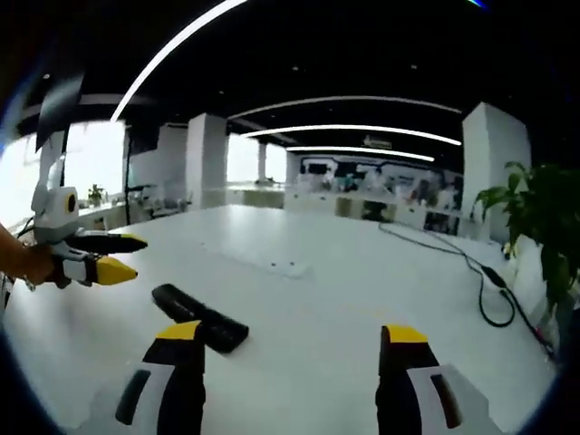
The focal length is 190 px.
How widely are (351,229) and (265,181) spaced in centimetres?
421.8

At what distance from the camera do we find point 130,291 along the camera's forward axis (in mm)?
214

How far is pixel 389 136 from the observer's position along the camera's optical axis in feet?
12.422

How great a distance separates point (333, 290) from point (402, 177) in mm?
4630

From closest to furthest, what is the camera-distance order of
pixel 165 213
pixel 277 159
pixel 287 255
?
pixel 287 255 → pixel 165 213 → pixel 277 159

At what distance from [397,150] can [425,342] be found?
4.970 m

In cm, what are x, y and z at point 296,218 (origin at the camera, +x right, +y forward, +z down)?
(2.6, 78.0, -5.8)

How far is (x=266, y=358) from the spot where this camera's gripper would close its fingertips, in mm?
76

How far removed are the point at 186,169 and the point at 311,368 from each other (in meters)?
4.270

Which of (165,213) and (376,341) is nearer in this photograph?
(376,341)

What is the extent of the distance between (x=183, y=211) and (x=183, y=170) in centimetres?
127.1

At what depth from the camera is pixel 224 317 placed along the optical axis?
0.188m

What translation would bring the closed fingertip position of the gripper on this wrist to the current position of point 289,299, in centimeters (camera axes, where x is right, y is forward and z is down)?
(-1.3, 12.6, 3.6)

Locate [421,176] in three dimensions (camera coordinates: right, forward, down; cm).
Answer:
(313.4, 365.6, -136.1)

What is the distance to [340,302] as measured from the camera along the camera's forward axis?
0.249 m

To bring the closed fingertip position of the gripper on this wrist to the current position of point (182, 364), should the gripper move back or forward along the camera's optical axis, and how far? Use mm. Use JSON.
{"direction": "back", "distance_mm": 68}

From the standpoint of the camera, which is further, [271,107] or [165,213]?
[271,107]

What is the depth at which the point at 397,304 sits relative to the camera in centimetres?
23.5

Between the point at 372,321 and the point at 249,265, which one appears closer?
the point at 372,321

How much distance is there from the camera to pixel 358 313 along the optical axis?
0.733ft

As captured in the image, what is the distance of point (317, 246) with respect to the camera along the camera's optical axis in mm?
464

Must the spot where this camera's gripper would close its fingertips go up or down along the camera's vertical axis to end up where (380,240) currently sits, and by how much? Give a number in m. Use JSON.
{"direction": "up", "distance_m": 0.033}

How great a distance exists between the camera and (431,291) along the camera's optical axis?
258mm

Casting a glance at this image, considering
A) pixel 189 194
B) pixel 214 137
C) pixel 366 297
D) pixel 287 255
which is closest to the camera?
pixel 366 297

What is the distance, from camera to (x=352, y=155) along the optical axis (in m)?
4.308

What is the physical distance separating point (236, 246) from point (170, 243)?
0.185m

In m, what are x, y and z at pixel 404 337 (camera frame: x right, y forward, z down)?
(0.062, 0.080, 0.057)
